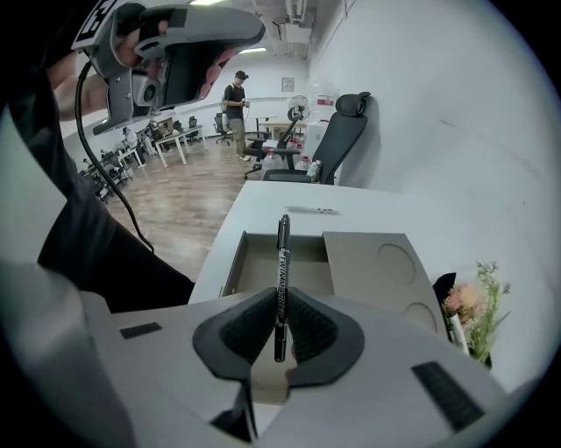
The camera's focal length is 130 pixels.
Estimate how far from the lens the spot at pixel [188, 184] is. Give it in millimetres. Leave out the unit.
1905
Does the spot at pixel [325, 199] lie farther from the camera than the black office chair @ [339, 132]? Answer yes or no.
No.
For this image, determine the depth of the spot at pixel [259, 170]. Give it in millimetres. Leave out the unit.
2030
